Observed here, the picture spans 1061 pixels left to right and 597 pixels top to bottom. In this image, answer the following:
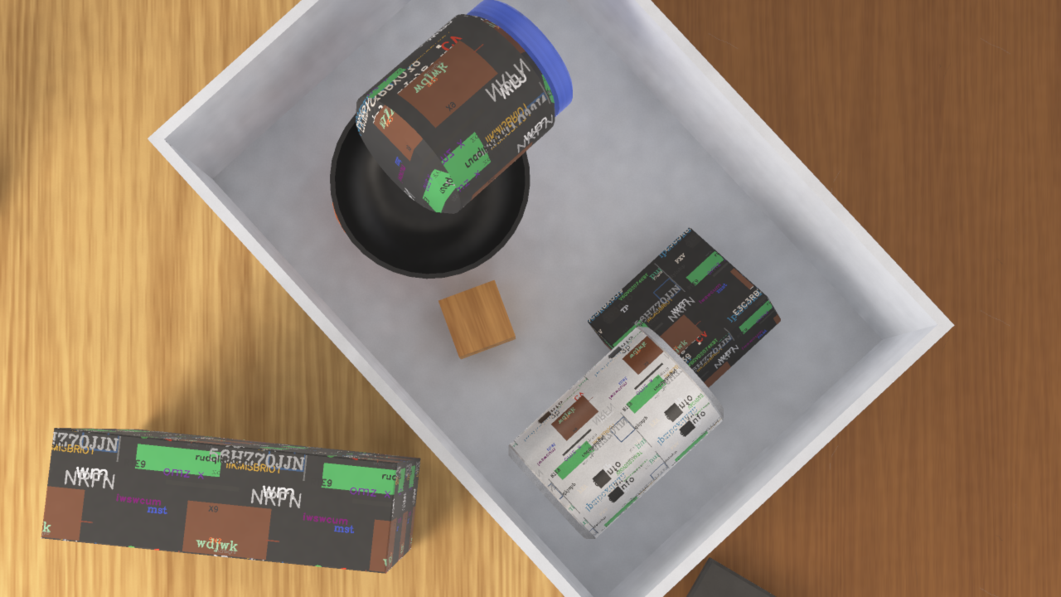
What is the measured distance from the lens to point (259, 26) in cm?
125.4

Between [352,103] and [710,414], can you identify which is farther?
[352,103]

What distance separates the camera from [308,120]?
1246mm

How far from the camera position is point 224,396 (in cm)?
123.7

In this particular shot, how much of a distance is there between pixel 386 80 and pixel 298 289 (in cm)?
12.5

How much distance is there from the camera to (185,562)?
1.23m

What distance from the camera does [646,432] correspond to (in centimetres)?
109.2

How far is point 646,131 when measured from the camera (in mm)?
1246

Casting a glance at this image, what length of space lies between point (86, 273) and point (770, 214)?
1.443ft

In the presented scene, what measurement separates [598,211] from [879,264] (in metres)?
0.23

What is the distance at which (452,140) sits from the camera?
3.420 ft

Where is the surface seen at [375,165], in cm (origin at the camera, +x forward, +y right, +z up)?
(116.2, -9.3, 8.0)

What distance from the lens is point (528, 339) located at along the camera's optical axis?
1237 millimetres

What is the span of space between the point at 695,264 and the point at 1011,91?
0.801 ft

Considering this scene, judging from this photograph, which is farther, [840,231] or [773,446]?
[773,446]

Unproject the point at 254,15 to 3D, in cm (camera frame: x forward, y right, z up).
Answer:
(125.4, -17.9, 18.4)
